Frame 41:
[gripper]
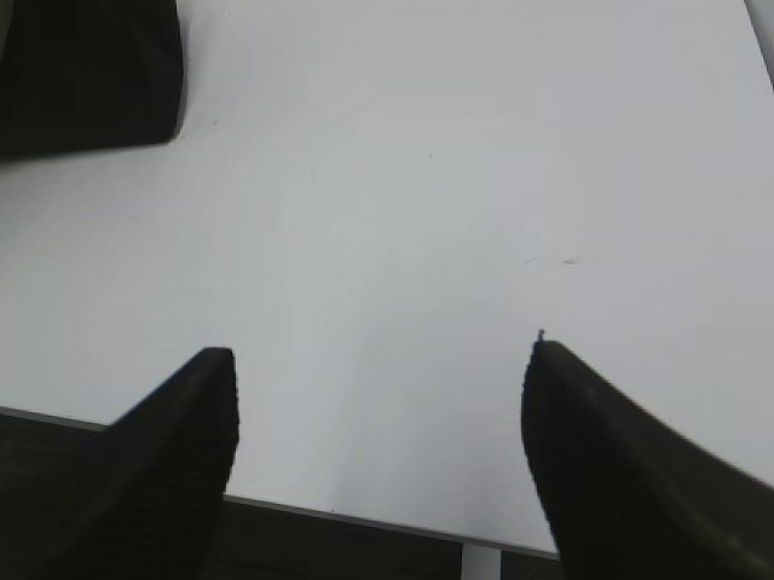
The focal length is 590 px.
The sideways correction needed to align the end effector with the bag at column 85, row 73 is 19 cm left.
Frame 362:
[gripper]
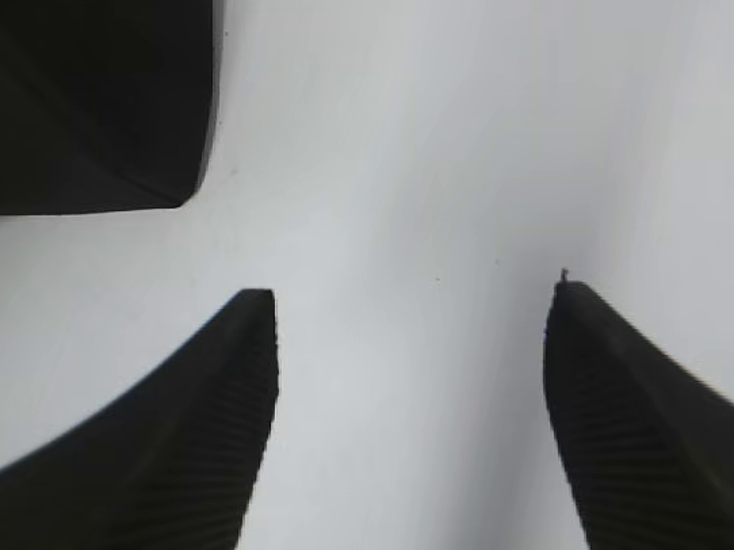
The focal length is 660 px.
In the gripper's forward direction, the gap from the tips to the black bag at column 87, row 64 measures 18 cm.
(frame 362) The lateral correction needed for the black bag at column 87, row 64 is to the left.
